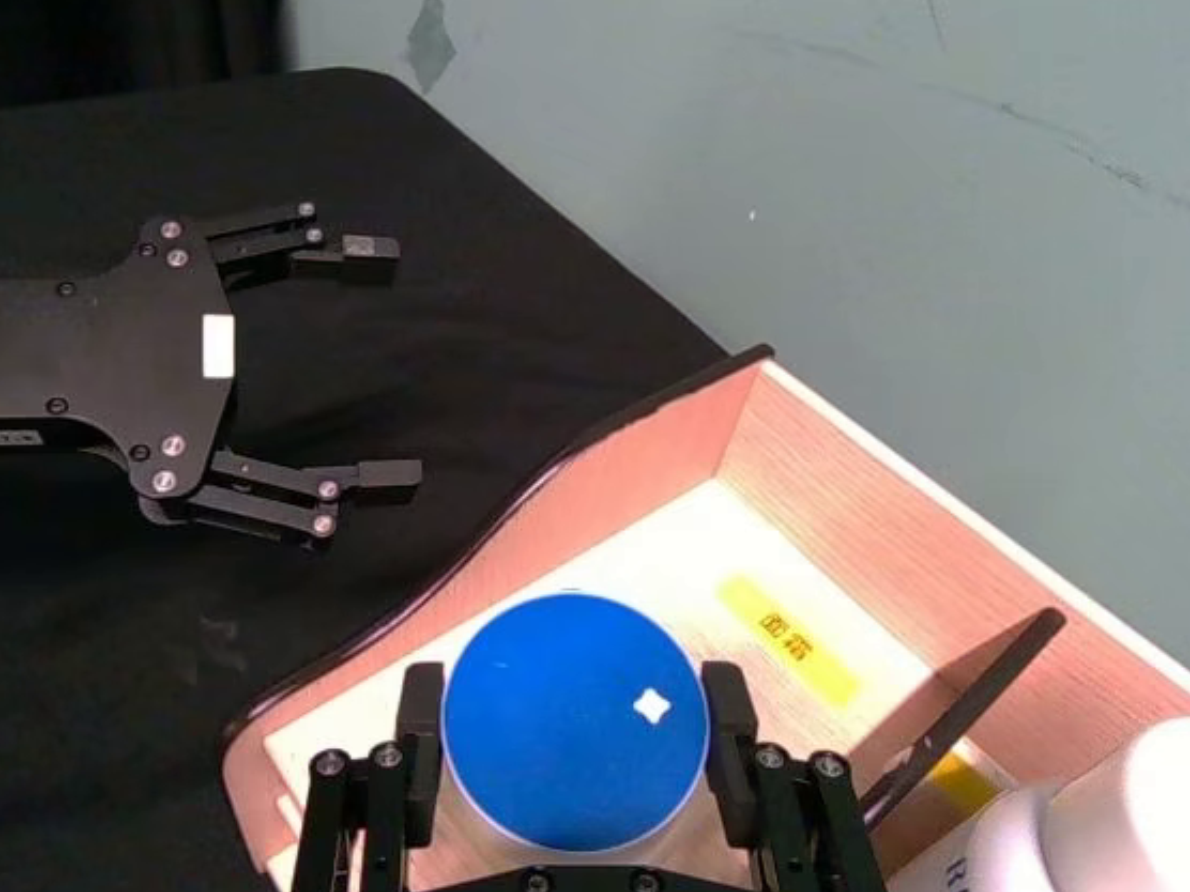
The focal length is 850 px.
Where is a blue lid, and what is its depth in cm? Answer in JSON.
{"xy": [574, 704], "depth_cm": 15.0}
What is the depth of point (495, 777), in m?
0.14
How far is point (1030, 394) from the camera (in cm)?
36.3
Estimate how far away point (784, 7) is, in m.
0.40
